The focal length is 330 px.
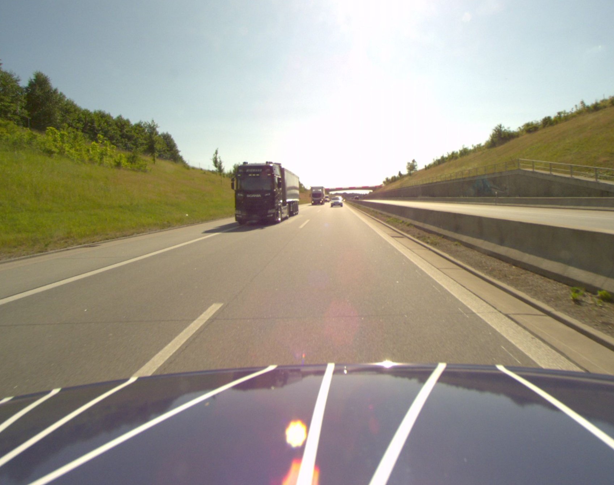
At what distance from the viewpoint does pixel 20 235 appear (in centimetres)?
1290

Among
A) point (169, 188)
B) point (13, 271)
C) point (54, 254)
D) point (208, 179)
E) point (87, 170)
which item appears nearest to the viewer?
point (13, 271)

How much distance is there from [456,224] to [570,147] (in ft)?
115

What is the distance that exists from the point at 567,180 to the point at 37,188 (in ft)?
116

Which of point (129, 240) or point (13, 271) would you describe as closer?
point (13, 271)

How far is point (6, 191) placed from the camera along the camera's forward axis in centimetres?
1648

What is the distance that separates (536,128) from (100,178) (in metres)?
71.4

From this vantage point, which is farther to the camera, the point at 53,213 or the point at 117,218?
the point at 117,218

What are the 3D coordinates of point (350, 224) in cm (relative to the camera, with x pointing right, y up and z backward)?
(252, 107, -1821)

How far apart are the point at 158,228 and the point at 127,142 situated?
146 feet

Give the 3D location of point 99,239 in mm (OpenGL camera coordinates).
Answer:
(-8954, 253, -15182)

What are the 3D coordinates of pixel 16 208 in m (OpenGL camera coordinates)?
(-12.43, 1.60, -15.09)

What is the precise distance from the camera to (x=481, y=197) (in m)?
35.8

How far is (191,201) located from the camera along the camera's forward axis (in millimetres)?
32516

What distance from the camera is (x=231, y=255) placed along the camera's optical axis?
10109 mm

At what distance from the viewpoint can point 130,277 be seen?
7.84m

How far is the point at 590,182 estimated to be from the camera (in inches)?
870

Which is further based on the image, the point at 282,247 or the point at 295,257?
the point at 282,247

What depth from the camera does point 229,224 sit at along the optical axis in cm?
2203

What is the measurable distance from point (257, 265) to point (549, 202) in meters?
25.7

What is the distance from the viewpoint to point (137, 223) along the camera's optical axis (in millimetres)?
19339

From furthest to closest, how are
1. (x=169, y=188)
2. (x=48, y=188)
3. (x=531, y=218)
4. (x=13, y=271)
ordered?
(x=169, y=188), (x=48, y=188), (x=531, y=218), (x=13, y=271)

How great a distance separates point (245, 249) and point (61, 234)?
8.46 metres
